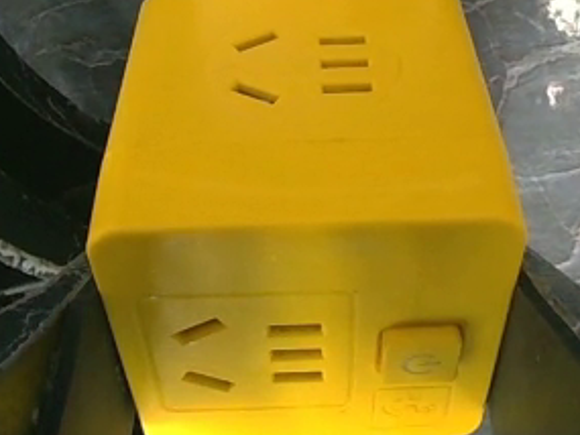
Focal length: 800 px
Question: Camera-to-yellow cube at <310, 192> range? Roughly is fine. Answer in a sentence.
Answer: In camera coordinates, the yellow cube at <310, 192> has a depth of 4 inches.

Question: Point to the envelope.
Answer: No envelope in view, so I can't say.

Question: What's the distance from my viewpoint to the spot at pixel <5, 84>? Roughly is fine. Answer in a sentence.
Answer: In this image, the depth of the spot at pixel <5, 84> is roughly 7 inches.

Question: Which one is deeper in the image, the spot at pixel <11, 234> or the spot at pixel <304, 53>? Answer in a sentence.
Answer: Checking the spot at pixel <304, 53> against the spot at pixel <11, 234>, the farther from the camera turns out to be the spot at pixel <11, 234>.

